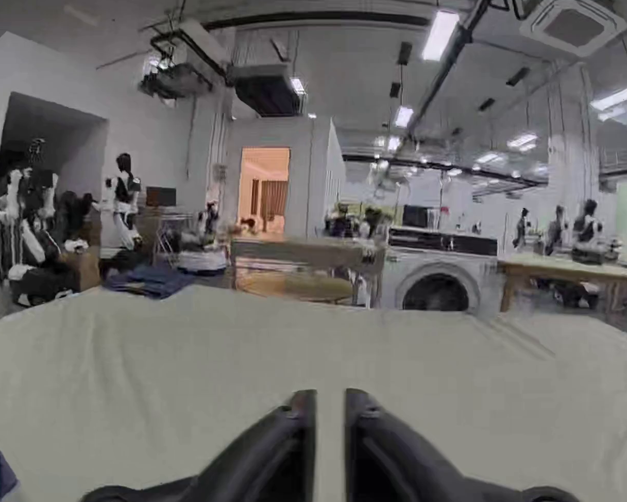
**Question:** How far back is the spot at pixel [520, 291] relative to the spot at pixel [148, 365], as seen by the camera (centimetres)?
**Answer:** 341

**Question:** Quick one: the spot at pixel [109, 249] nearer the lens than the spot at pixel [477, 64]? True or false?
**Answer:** true

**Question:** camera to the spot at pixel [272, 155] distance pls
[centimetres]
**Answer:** 668

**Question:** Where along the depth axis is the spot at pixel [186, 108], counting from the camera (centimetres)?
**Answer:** 564

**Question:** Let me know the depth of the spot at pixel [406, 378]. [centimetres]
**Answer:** 50

